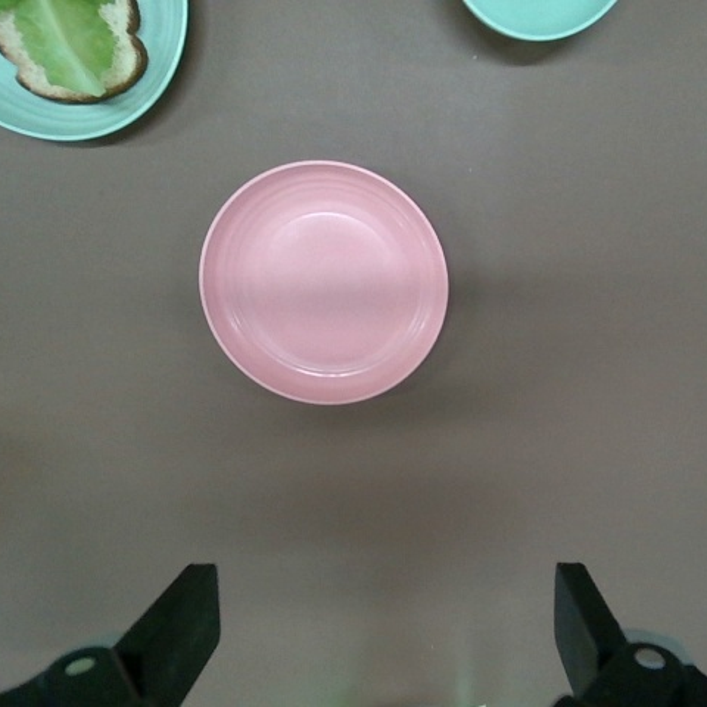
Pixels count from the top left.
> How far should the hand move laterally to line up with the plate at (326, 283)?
Estimate: 7.3 cm left.
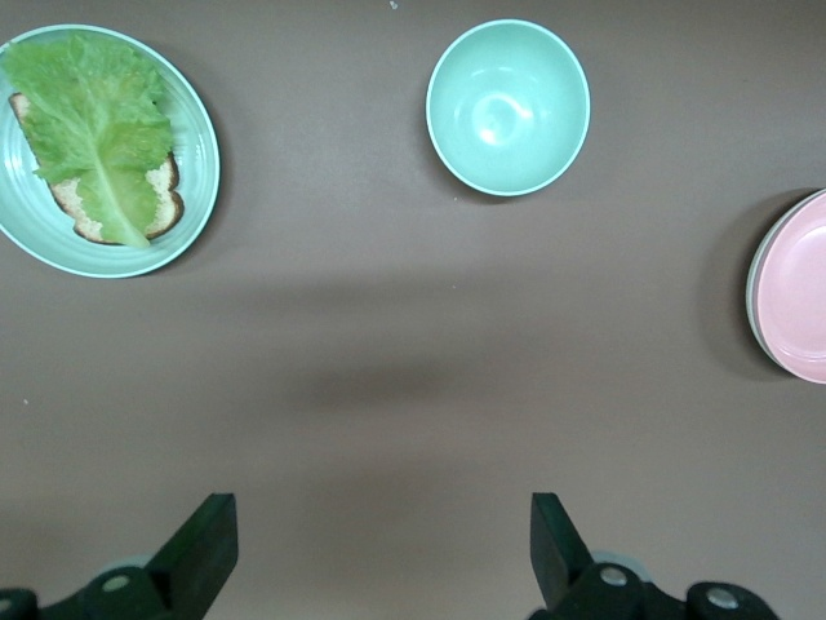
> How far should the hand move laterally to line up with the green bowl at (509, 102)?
Estimate: 9.1 cm right.
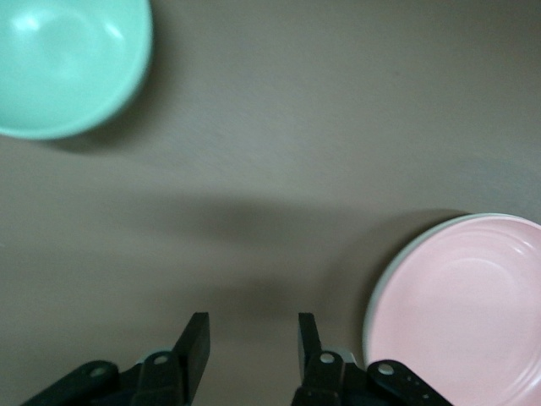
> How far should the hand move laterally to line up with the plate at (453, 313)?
Estimate: 16.5 cm right.
